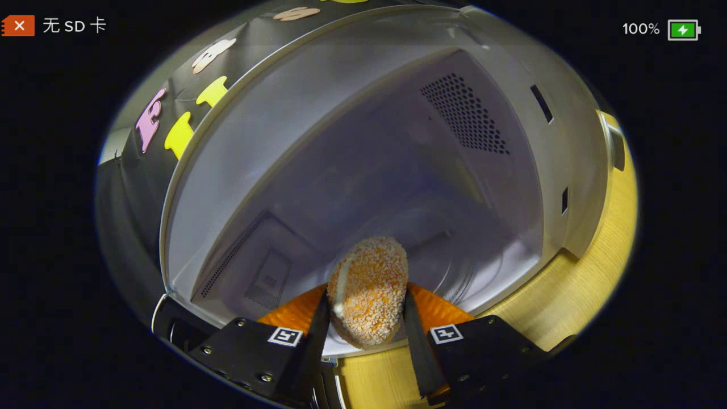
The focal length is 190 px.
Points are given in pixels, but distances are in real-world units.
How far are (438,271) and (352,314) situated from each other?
125 mm

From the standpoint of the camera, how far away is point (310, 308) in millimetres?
89

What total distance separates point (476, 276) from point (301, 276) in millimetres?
262

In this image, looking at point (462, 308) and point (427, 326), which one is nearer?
point (427, 326)

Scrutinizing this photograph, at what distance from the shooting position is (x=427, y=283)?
0.178 metres

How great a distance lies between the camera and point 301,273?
0.937ft

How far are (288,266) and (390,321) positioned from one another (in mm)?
248

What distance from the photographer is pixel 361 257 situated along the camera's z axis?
11.7cm

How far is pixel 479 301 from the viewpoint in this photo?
0.121 metres

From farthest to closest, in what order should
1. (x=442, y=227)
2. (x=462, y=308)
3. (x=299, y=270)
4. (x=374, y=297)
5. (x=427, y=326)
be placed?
(x=299, y=270)
(x=442, y=227)
(x=462, y=308)
(x=374, y=297)
(x=427, y=326)

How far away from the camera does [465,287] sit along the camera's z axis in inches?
5.71

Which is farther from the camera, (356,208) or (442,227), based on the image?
(356,208)

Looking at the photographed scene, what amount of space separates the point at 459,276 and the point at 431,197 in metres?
0.167

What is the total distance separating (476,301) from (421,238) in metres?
0.129

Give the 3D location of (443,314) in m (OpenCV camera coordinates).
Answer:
(0.041, 0.063, 0.074)

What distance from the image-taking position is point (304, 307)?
89mm

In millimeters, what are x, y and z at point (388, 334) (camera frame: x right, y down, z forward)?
(15, 90, 88)

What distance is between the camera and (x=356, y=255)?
0.118 m

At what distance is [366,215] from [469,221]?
0.634 ft

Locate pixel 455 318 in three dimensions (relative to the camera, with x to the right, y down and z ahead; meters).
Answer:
(0.046, 0.063, 0.068)

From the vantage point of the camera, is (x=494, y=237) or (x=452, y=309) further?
(x=494, y=237)

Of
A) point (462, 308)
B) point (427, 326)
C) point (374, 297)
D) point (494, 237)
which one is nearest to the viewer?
point (427, 326)

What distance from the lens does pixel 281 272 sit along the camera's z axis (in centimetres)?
26.1
